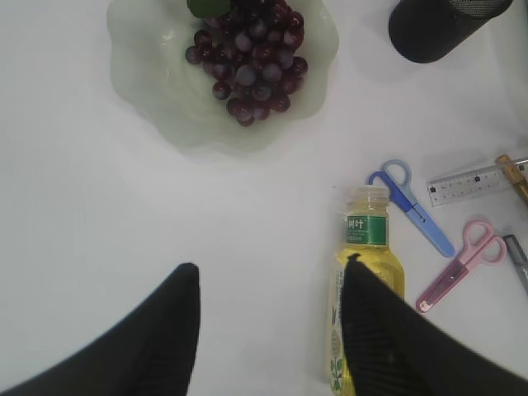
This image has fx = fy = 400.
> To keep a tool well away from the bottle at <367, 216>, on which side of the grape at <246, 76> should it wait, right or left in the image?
left
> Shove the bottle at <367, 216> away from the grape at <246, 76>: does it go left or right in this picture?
right
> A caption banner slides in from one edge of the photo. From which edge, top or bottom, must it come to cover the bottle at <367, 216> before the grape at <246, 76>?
bottom
